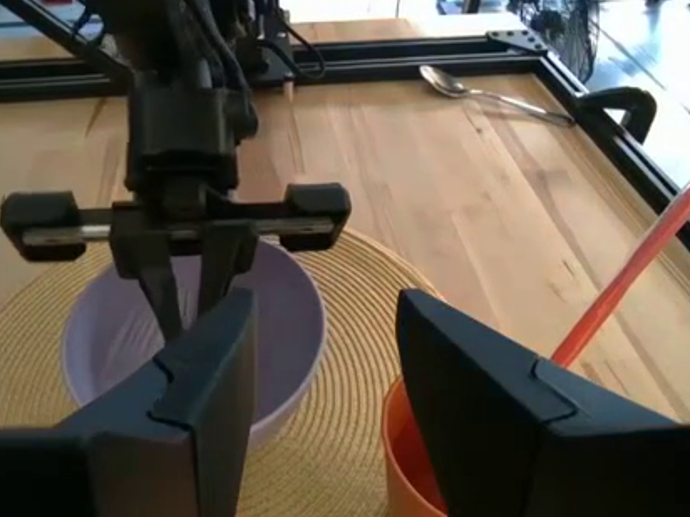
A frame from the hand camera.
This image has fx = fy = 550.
**Question:** For the red straw near x=684, y=204 to reach the bowl near x=111, y=342, which vertical direction in the image does it need to move?
**Answer:** Down.

**Question:** The gripper should line up with the bowl near x=111, y=342; which way should it move sideways?
**Answer:** Left.

**Question:** depth check: moving the red straw near x=684, y=204 to the bowl near x=111, y=342, does it go closer to the camera or farther from it?
**Answer:** Farther.

**Question:** Going by the photo, to move the red straw near x=684, y=204 to where the bowl near x=111, y=342 is, would you go right or left?
**Answer:** Left.

